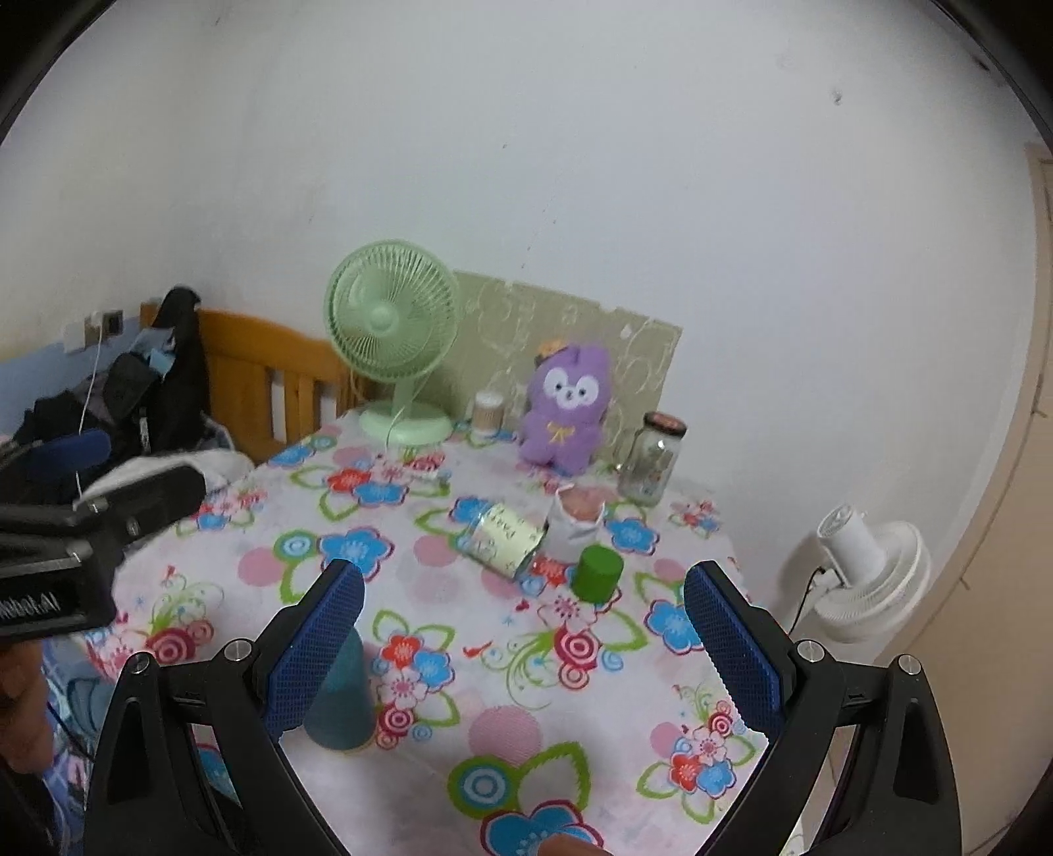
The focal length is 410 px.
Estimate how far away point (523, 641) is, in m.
0.359
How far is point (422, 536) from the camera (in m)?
0.466
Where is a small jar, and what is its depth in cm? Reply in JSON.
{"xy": [645, 473], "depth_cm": 62.9}
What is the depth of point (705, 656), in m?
0.367
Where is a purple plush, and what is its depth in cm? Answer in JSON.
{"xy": [568, 390], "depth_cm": 66.5}
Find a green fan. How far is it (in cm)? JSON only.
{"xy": [393, 301], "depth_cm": 52.5}
